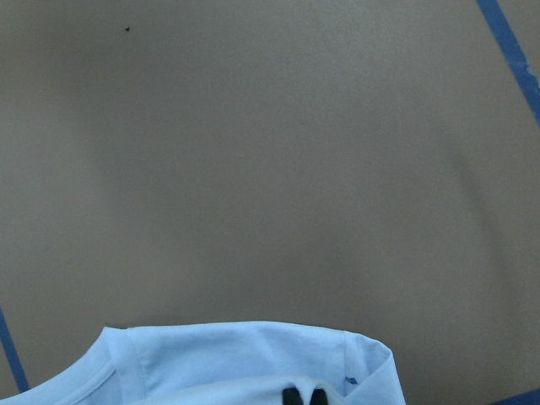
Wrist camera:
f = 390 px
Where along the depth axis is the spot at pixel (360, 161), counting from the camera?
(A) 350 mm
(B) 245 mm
(B) 245 mm
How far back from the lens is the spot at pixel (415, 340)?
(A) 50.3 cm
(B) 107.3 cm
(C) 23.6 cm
(C) 23.6 cm
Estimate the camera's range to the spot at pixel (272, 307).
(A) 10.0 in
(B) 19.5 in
(A) 10.0 in
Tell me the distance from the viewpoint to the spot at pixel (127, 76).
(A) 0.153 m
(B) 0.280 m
(B) 0.280 m
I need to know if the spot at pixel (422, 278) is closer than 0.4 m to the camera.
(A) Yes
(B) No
(A) Yes
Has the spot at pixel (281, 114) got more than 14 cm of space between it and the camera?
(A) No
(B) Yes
(B) Yes
